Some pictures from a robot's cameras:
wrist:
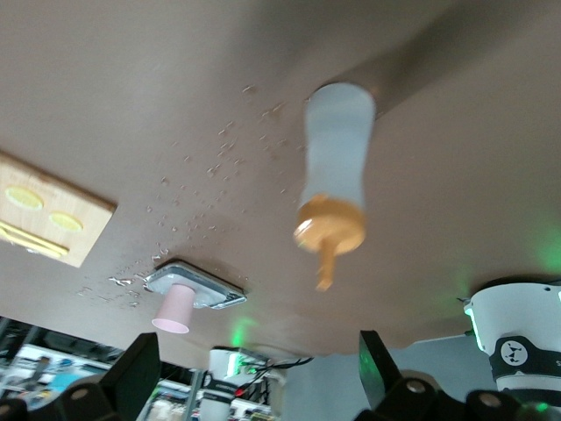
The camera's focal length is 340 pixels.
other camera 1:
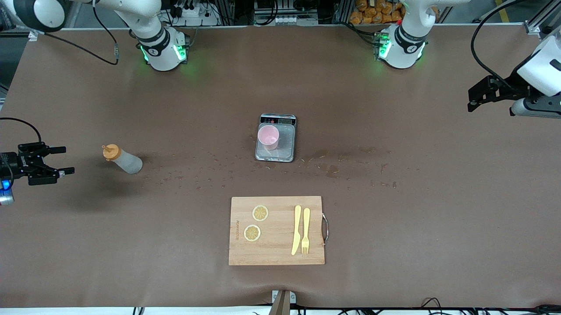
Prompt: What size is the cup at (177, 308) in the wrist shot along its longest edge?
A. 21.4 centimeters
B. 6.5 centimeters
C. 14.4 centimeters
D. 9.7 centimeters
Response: D

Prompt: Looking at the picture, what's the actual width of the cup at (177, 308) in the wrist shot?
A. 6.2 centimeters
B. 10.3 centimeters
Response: A

